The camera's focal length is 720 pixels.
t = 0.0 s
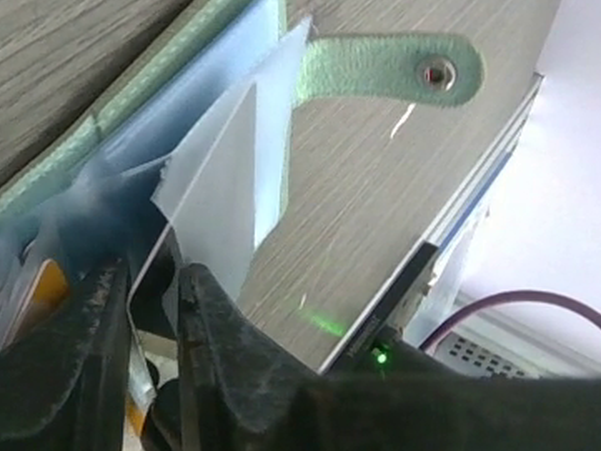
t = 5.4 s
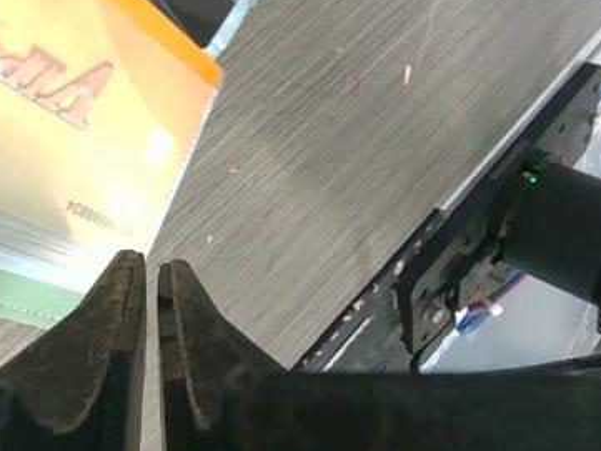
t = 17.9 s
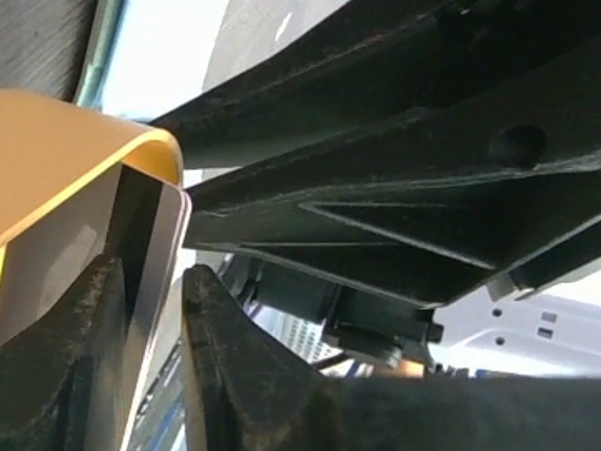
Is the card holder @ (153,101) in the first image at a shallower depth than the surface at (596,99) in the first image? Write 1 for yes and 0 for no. 1
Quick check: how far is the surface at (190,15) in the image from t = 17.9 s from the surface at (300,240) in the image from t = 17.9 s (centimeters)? The real-world distance between the surface at (190,15) in the image from t = 17.9 s and the surface at (300,240) in the image from t = 17.9 s is approximately 10.8 cm.
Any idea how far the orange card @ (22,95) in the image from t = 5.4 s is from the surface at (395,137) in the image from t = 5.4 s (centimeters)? Taking depth into account, the orange card @ (22,95) in the image from t = 5.4 s and the surface at (395,137) in the image from t = 5.4 s are 19.7 cm apart.
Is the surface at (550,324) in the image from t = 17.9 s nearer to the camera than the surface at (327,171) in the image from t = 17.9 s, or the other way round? When the surface at (327,171) in the image from t = 17.9 s and the surface at (550,324) in the image from t = 17.9 s are compared by distance to the camera, the closer is the surface at (327,171) in the image from t = 17.9 s.
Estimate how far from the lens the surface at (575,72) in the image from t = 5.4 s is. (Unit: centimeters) The depth at the surface at (575,72) in the image from t = 5.4 s is 45.0 cm.
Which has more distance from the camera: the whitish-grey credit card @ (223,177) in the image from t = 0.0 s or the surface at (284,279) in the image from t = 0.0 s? Between the surface at (284,279) in the image from t = 0.0 s and the whitish-grey credit card @ (223,177) in the image from t = 0.0 s, the object deeper in the scene is the surface at (284,279) in the image from t = 0.0 s.
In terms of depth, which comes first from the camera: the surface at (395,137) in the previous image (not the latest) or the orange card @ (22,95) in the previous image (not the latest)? Between the orange card @ (22,95) in the previous image (not the latest) and the surface at (395,137) in the previous image (not the latest), the nearer to the camera turns out to be the orange card @ (22,95) in the previous image (not the latest).
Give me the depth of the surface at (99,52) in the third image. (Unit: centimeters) The range from the camera to the surface at (99,52) in the third image is 19.0 cm.
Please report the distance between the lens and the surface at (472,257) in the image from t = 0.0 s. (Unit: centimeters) From the lens, the surface at (472,257) in the image from t = 0.0 s is about 77.8 cm away.
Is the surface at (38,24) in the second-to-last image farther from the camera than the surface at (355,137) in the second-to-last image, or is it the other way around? Of the pair the surface at (38,24) in the second-to-last image and the surface at (355,137) in the second-to-last image, the one farther out is the surface at (355,137) in the second-to-last image.
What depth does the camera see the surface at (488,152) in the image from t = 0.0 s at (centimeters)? The estimated depth of the surface at (488,152) in the image from t = 0.0 s from the camera is 56.4 cm.
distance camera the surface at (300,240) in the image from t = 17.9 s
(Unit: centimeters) The surface at (300,240) in the image from t = 17.9 s sits 18.1 cm from the camera.
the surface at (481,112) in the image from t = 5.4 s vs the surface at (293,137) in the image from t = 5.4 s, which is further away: As for the surface at (481,112) in the image from t = 5.4 s and the surface at (293,137) in the image from t = 5.4 s, the farther away is the surface at (481,112) in the image from t = 5.4 s.
